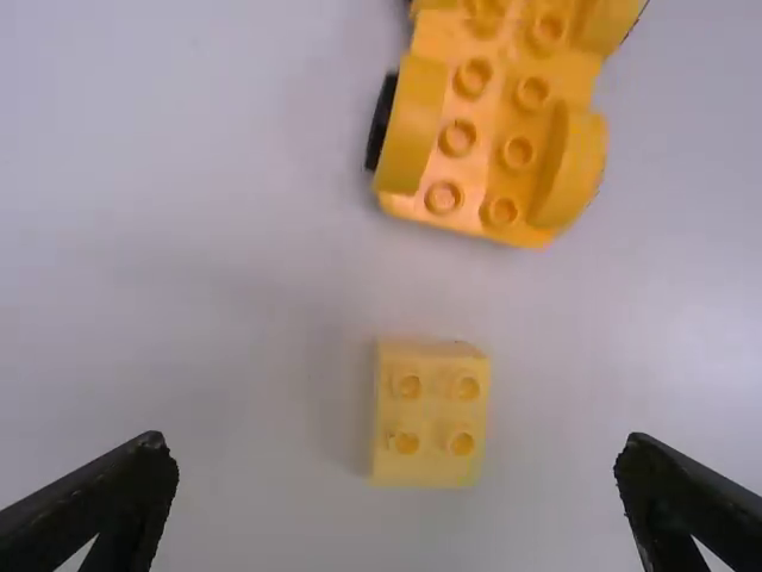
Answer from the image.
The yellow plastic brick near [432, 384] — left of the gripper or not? Nope.
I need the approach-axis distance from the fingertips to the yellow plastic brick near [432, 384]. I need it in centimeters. Roughly 3.7 centimetres.
